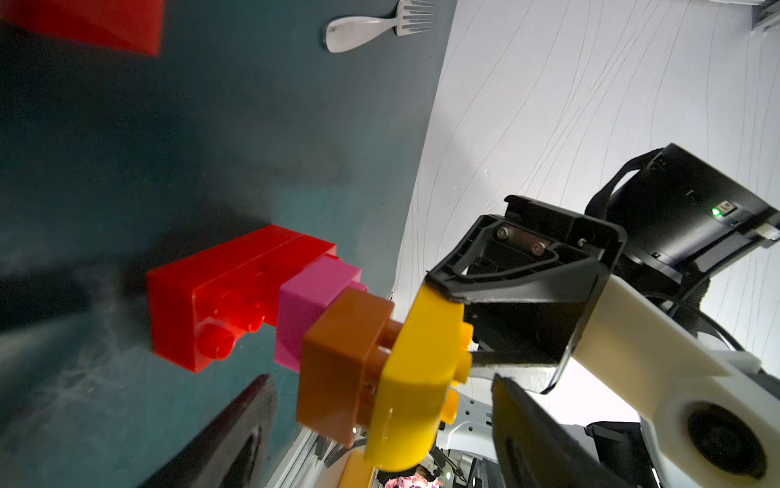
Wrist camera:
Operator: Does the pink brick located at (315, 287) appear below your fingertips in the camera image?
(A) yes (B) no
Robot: (B)
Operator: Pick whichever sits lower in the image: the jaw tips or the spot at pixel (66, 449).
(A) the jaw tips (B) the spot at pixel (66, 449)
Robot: (B)
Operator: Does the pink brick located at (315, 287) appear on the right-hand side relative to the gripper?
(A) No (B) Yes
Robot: (A)
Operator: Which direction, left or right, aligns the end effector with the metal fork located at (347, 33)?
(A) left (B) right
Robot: (A)
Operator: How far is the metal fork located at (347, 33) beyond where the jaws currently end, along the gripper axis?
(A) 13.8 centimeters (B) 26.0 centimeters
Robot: (A)
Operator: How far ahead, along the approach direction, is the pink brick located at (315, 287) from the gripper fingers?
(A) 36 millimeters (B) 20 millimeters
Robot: (B)
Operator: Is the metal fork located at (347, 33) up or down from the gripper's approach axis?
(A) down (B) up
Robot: (B)
